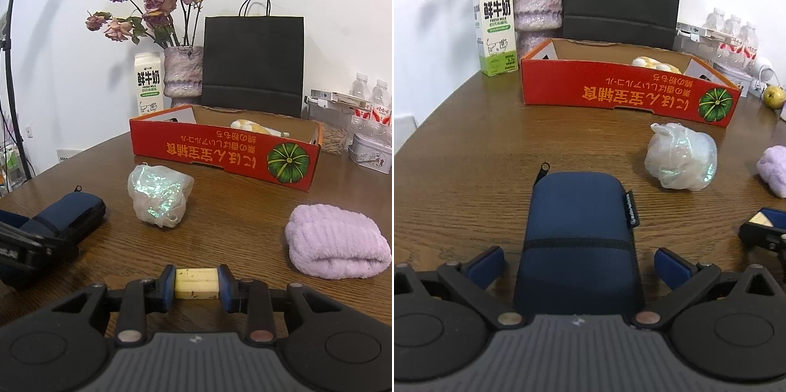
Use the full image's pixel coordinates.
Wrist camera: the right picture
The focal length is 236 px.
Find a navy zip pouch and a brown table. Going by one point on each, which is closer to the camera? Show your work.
Navy zip pouch: at (581, 215), depth ≈ 14.8 cm
Brown table: at (454, 177), depth ≈ 21.1 cm
Compare the depths: 14.8 < 21.1
Closer to the camera: navy zip pouch
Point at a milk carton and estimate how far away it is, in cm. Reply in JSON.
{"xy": [495, 29], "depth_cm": 38.0}
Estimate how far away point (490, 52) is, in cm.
40.8
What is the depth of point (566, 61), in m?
0.273
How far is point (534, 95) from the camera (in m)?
0.312
